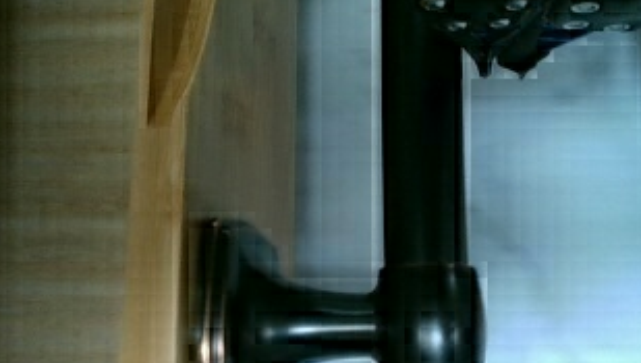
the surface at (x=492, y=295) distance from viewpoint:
21.9 cm
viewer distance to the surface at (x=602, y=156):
22.1 cm
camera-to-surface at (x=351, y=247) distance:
23.0 cm
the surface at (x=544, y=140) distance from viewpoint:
22.6 cm
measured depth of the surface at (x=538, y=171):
22.4 cm
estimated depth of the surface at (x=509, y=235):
22.1 cm
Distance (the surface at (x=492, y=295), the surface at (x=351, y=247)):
5.2 cm
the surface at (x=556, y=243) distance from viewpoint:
21.9 cm
